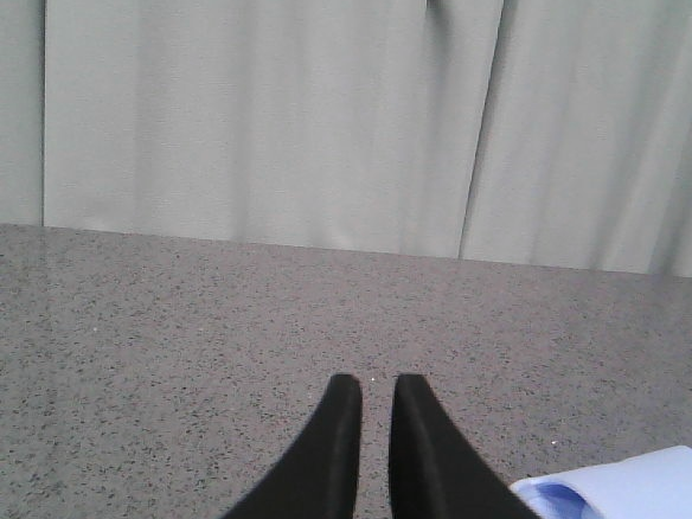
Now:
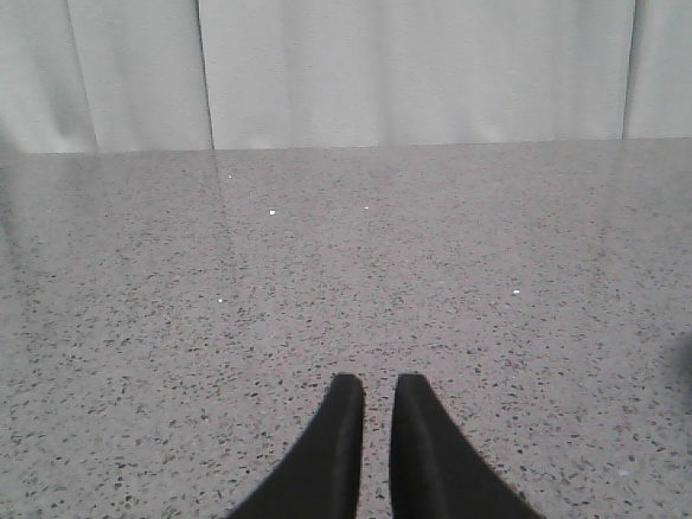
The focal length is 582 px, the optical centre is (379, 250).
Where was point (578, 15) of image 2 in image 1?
[429, 148]
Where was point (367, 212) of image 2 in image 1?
[201, 334]
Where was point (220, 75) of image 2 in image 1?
[60, 150]
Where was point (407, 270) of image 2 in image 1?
[228, 422]
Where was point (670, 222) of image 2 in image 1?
[482, 371]
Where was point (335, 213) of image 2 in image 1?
[166, 333]
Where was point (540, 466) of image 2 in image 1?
out of view
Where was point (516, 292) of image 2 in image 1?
hidden
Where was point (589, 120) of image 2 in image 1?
[431, 239]
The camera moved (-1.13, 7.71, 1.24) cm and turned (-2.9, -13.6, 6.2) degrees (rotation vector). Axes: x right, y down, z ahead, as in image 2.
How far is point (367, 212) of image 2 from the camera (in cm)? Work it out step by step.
Match in image 1: (201, 334)
Lens distortion: small
Corrected for the turn = (201, 334) rotated by (2.9, 13.6, -6.2) degrees = (353, 312)
Shift in y = 312 - 212 = 100 px
Pixels from centre = 312 - 250 = 62 px
Depth = (focal length × move down - pixels from centre × move ahead) / shift = (582 × 7.71 - 62 × 1.24) / 100 = (4487.22 - 76.88) / 100 = 4410.34 / 100 = 44.1 cm
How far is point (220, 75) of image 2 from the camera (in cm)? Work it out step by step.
Match in image 1: (60, 150)
Lens distortion: small
Corrected for the turn = (60, 150) rotated by (2.9, 13.6, -6.2) degrees = (210, 155)
Shift in y = 155 - 75 = 80 px
Pixels from centre = 155 - 250 = -95 px
Depth = (focal length × move down - pixels from centre × move ahead) / shift = (582 × 7.71 - (-95) × 1.24) / 80 = (4487.22 - (-117.8)) / 80 = 4605.02 / 80 = 57.6 cm
